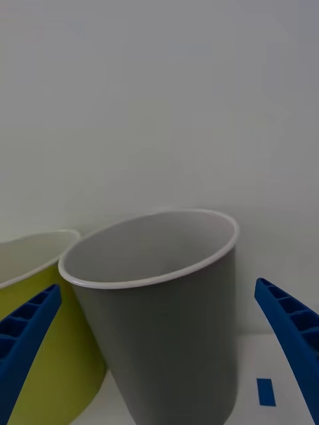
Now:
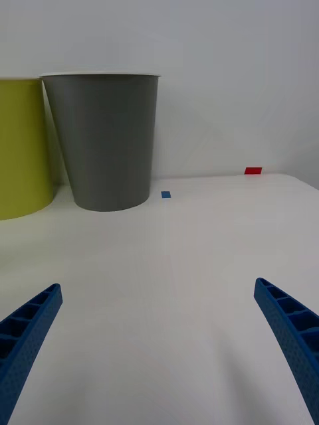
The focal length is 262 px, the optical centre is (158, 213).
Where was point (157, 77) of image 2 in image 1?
[233, 246]
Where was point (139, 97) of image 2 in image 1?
[204, 297]
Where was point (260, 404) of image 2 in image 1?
out of view
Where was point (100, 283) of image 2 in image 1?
out of view
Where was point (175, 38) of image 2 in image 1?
[259, 152]
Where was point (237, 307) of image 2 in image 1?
out of view
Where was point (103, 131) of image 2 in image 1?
[147, 352]
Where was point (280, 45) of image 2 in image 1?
out of view
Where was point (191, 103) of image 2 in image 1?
[294, 232]
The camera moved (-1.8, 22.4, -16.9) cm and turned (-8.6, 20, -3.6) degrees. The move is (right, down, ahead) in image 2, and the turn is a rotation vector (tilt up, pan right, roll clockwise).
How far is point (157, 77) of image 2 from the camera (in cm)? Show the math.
Match in image 1: (233, 246)
Lens distortion: small
Corrected for the turn = (233, 246) rotated by (8.6, -20, 3.6) degrees = (138, 207)
Shift in y = 207 - 77 = 130 px
Pixels from centre = 207 - 213 = -6 px
Depth = (focal length × move down - pixels from centre × move ahead) / shift = (262 × 22.4 - (-6) × (-16.9)) / 130 = (5868.8 - 101.4) / 130 = 5767.4 / 130 = 44.4 cm
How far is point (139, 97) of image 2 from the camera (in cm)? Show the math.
Match in image 1: (204, 297)
Lens distortion: small
Corrected for the turn = (204, 297) rotated by (8.6, -20, 3.6) degrees = (107, 255)
Shift in y = 255 - 97 = 158 px
Pixels from centre = 255 - 213 = 42 px
Depth = (focal length × move down - pixels from centre × move ahead) / shift = (262 × 22.4 - 42 × (-16.9)) / 158 = (5868.8 - (-709.8)) / 158 = 6578.6 / 158 = 41.6 cm
